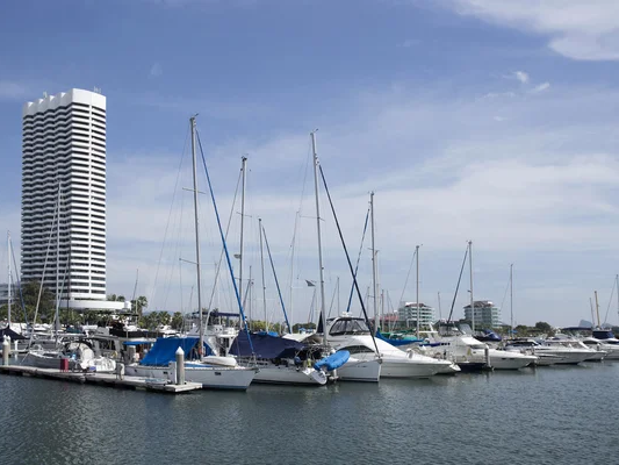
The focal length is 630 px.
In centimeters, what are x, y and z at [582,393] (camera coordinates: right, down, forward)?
(1888, 1114, 4368)

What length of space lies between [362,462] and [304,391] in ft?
56.2

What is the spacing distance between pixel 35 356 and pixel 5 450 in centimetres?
3086

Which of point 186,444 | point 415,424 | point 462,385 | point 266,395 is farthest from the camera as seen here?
point 462,385

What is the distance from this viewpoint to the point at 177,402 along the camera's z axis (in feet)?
117

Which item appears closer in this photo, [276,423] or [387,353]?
[276,423]

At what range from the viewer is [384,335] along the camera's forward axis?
69655 mm

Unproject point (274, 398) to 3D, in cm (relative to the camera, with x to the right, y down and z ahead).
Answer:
(-211, 1000, 3778)

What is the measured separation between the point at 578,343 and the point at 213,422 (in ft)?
198

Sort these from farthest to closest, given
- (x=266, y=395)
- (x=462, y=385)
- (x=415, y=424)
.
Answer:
1. (x=462, y=385)
2. (x=266, y=395)
3. (x=415, y=424)

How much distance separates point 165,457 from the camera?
24.1 m

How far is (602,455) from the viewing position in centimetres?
2535

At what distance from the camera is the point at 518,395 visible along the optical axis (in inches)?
1651

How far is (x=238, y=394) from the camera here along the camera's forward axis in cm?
3874

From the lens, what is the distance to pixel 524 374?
56.6 metres

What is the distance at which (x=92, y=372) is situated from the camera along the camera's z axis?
46.7 meters

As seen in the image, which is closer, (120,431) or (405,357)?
(120,431)

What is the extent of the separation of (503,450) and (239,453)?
35.3 feet

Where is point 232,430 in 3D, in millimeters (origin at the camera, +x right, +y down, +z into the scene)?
(-3529, 9122, 28767)

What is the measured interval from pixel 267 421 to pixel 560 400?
20.2 m

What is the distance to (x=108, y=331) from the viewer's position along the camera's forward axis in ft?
175

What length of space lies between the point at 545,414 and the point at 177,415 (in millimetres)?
19869

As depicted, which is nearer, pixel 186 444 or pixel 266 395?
pixel 186 444
